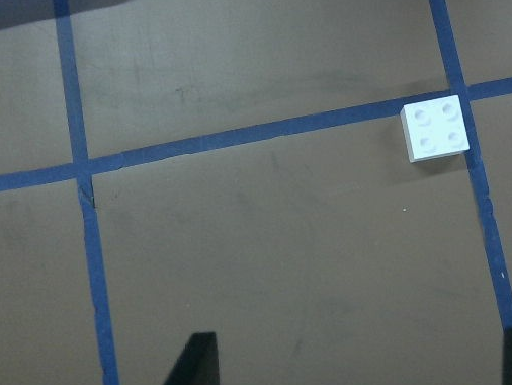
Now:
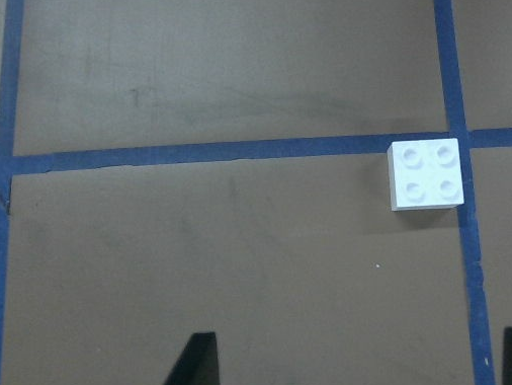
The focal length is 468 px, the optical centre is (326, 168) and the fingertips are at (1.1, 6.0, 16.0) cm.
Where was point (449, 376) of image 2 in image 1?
[474, 290]
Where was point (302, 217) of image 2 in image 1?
[336, 178]
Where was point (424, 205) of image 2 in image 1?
[436, 154]
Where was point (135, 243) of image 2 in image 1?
[202, 217]
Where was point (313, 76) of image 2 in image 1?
[328, 57]
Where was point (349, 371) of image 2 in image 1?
[392, 296]
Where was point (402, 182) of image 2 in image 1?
[416, 138]
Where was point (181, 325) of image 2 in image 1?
[252, 277]
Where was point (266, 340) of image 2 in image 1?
[321, 280]
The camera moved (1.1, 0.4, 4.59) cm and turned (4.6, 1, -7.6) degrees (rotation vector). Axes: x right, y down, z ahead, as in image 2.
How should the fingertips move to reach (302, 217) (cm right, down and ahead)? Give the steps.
Match in image 1: (336, 178)
Lens distortion: small
Corrected for the turn = (336, 178) rotated by (-4.6, -1, 7.6) degrees = (324, 216)
Disparity in x = 324 - 302 = 22 px
Pixels from centre = 324 - 326 = -2 px
Depth = (focal length * move right - pixels from centre * move ahead) / disparity = (468 * 1.1 - (-2) * 4.59) / 22 = (514.8 - (-9.18)) / 22 = 523.98 / 22 = 23.8 cm
Right of the camera = (x - centre x) * depth / focal length = (302 - 326) * 23.8 / 468 = -1.2 cm
Down from the camera = (y - centre y) * depth / focal length = (217 - 168) * 23.8 / 468 = 2.5 cm
Offset = (right, down, depth) - fingertips = (-1.2, 2.5, 23.8) - (1.1, 6.0, 16.0) = (-2.3, -3.5, 7.8) cm
Would the fingertips close on that exact spot? no
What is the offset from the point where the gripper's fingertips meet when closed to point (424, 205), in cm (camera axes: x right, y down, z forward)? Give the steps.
Match in image 1: (436, 154)
Lens distortion: small
Corrected for the turn = (436, 154) rotated by (-4.6, -1, 7.6) degrees = (426, 206)
Disparity in x = 426 - 424 = 2 px, too small to triangulate
Estimated depth: about 22.0 cm
Right of the camera = (x - centre x) * depth / focal length = (424 - 326) * 22.0 / 468 = 4.6 cm
Down from the camera = (y - centre y) * depth / focal length = (205 - 168) * 22.0 / 468 = 1.7 cm
Offset = (right, down, depth) - fingertips = (4.6, 1.7, 22.0) - (1.1, 6.0, 16.0) = (3.5, -4.3, 6.0) cm
Would the fingertips close on that exact spot? no
